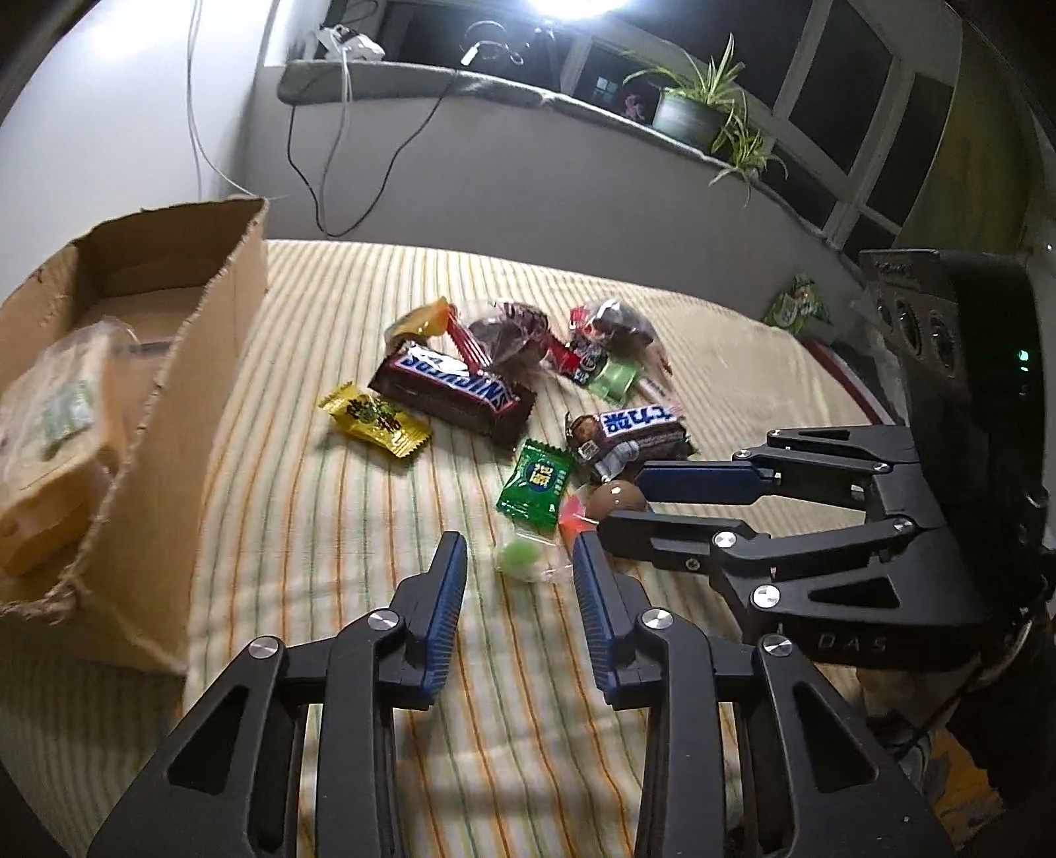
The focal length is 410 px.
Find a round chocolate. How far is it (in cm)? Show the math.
Position in the image: (614, 495)
Edges: (586, 504), (642, 492)
Span in the image = sqrt((642 - 586)^2 + (504 - 492)^2) = 57 px
True span ≈ 2.5 cm
Depth = focal length * true span / span in the image = 410 * 2.5 / 57 = 18.0 cm
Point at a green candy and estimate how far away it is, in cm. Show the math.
Position in the image: (533, 490)
Edges: (510, 474), (563, 492)
Span in the image = sqrt((563 - 510)^2 + (492 - 474)^2) = 56 px
True span ≈ 2.3 cm
Depth = focal length * true span / span in the image = 410 * 2.3 / 56 = 16.8 cm
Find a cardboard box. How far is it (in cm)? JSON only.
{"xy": [196, 278], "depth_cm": 19.9}
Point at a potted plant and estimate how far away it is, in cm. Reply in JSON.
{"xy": [698, 111], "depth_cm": 52.9}
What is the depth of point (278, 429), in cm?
15.5
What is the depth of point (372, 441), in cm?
16.1
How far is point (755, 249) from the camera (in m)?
0.74
